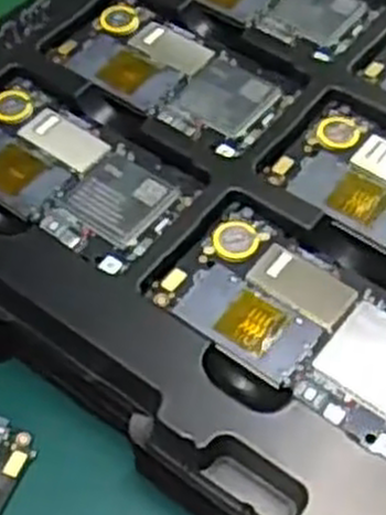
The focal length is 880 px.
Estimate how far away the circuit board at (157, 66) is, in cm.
45.4
